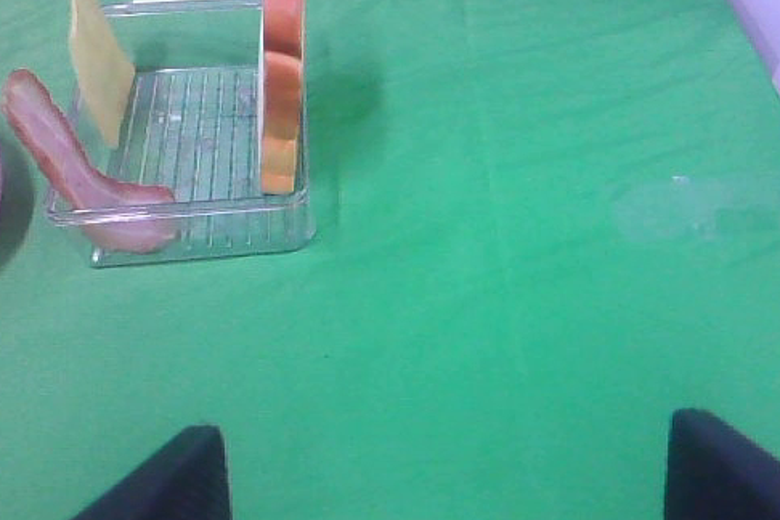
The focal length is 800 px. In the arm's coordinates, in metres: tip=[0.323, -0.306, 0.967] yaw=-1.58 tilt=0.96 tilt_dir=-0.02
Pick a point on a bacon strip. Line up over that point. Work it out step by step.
Bacon strip: pixel (40, 124)
Where the gripper would land: below the picture
Offset right in the picture ≈ -0.191 m
Offset up in the picture ≈ 0.247 m
Picture right, in the arm's axes = (cos(yaw), sin(yaw)) = (cos(-1.58), sin(-1.58)) = (-0.009, -1.000)
Picture up, in the arm's axes = (-sin(yaw), cos(yaw)) = (1.000, -0.009)
Move = offset right · picture right + offset up · picture up = -0.191 · (-0.009, -1.000) + 0.247 · (1.000, -0.009) = (0.249, 0.189) m
Goal = tip + move = (0.323, -0.306) + (0.249, 0.189) = (0.572, -0.117) m
Distance to move = √(0.249² + 0.189²) = 0.313 m
Lined up before moving (within 0.02 m)? 0.313 ≥ 0.02, so no
